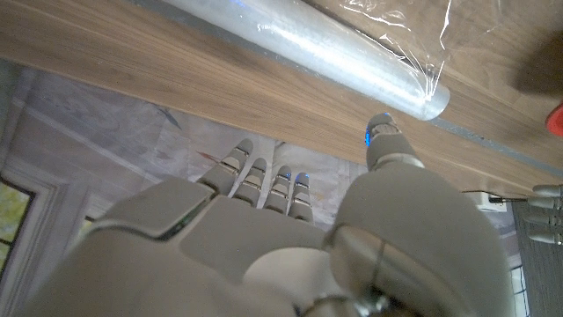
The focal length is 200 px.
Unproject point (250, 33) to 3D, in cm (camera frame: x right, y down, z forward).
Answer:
(-3.1, -10.9, 17.5)

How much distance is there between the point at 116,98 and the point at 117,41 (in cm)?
17.6

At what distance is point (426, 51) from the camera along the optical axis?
0.699 feet

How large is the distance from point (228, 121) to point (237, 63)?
0.616 ft

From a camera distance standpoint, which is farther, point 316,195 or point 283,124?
point 316,195

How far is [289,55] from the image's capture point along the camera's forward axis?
192 millimetres

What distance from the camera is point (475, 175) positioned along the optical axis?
0.549m

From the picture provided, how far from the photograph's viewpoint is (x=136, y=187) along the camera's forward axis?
382mm

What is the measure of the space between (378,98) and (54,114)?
1.803 ft

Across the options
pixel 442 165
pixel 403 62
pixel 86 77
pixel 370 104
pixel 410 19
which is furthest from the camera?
pixel 442 165

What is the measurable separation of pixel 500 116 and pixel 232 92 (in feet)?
1.389

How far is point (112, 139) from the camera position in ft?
1.251

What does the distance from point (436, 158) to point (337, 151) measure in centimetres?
23.3

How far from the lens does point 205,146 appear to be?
44.0 cm

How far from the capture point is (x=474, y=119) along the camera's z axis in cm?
31.2

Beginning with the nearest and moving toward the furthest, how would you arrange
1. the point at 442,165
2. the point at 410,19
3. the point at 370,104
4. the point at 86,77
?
1. the point at 410,19
2. the point at 370,104
3. the point at 86,77
4. the point at 442,165

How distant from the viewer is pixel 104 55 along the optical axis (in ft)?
0.966

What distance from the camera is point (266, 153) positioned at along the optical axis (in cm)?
49.8

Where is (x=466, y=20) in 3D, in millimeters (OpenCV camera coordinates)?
(166, -122, 178)

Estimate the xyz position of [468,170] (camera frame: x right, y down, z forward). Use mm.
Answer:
(487, 12, 519)

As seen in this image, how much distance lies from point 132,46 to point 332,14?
268 millimetres

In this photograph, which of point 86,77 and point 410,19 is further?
point 86,77

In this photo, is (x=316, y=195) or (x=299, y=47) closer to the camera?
(x=299, y=47)
